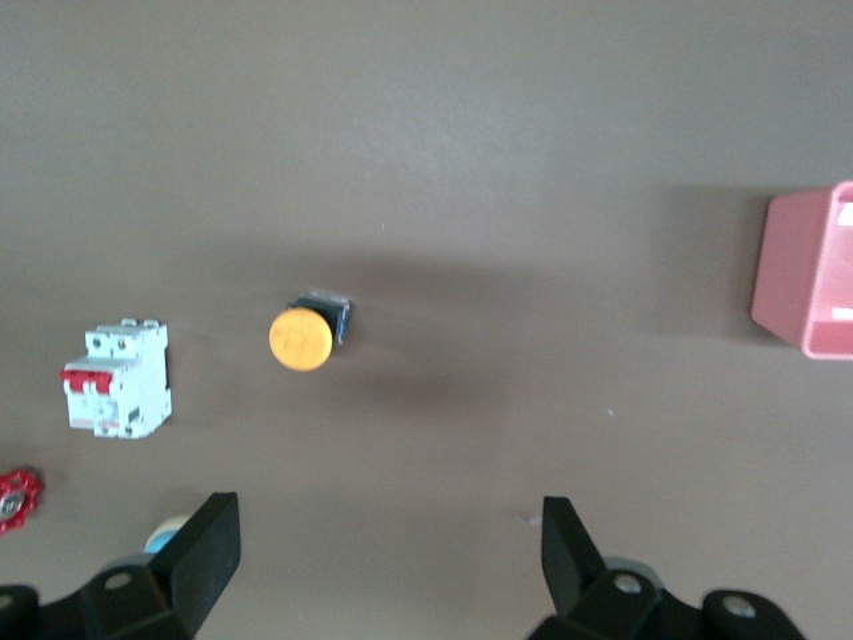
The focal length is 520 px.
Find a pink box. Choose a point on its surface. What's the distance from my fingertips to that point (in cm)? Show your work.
Where the fingertips would meet: at (395, 510), depth ≈ 16.4 cm
Pink box: at (811, 274), depth ≈ 31.9 cm
Forward = object depth - fingertip depth = 31.9 - 16.4 = 15.5 cm
Right of the fingertips ≈ 24.9 cm
Down from the fingertips ≈ -9.0 cm
Distance = √(forward² + right² + down²) = √(15.5² + 24.9² + (-9.0)²) = 30.7 cm
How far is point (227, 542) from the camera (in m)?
0.14
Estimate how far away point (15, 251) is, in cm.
38.3
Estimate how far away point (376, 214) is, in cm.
37.6
